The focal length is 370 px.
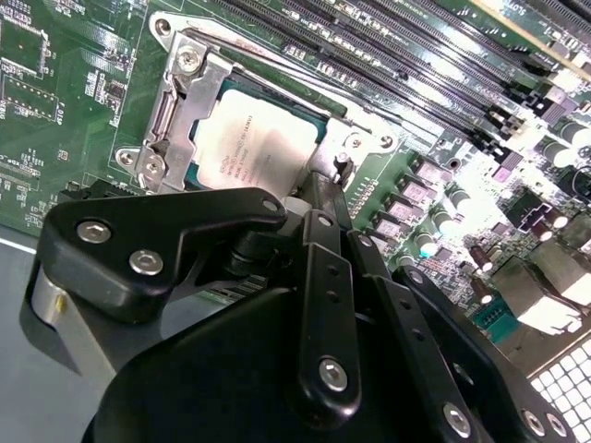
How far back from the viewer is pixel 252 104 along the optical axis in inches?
5.36

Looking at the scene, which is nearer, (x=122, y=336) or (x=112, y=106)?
(x=122, y=336)

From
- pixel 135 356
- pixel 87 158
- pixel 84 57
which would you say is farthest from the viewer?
pixel 87 158

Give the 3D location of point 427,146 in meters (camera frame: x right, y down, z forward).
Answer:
(0.056, -0.030, 0.153)

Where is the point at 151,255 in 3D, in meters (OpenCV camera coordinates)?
(-0.030, 0.008, 0.077)

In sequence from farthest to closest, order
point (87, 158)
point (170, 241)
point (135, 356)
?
point (87, 158) → point (170, 241) → point (135, 356)

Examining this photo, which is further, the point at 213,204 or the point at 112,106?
the point at 112,106

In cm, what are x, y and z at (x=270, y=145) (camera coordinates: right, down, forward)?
(-1.0, -2.9, 14.5)

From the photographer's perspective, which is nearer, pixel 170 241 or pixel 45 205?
pixel 170 241

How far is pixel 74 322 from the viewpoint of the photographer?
71 millimetres

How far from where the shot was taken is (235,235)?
0.347 feet

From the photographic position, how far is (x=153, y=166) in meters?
0.153

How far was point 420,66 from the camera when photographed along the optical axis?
134mm

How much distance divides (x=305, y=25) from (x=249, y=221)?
0.074 m

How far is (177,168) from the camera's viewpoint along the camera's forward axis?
15.2 cm

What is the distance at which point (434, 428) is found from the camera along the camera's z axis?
62 millimetres

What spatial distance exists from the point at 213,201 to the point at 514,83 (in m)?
0.119

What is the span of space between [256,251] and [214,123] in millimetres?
59

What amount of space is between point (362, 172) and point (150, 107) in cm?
9.1

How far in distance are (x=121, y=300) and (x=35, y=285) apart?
2.4cm

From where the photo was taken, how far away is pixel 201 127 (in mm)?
142

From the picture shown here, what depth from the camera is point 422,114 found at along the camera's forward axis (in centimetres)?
14.4

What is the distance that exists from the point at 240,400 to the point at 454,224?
5.28 inches
